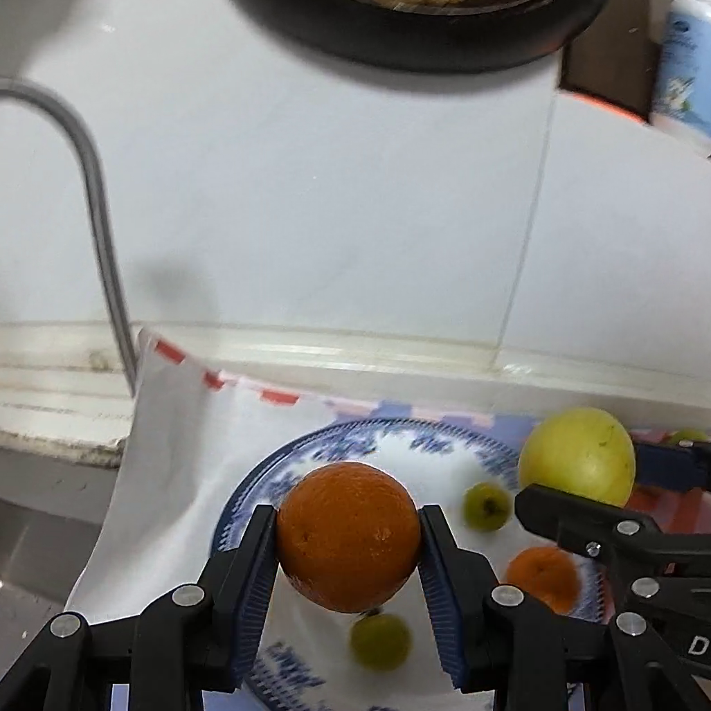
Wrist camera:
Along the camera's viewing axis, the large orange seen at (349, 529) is 102mm out.
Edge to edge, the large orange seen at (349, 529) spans 39mm.
